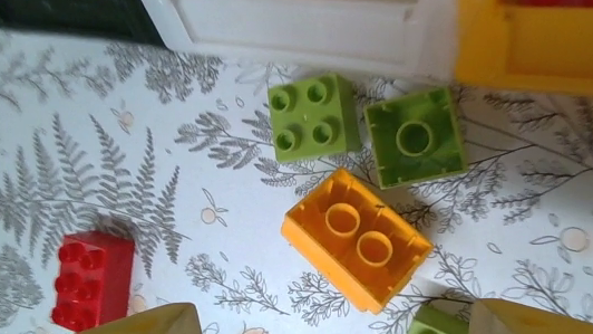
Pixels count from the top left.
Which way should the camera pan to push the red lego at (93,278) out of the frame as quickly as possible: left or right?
right
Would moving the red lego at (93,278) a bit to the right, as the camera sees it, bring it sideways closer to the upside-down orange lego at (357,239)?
yes
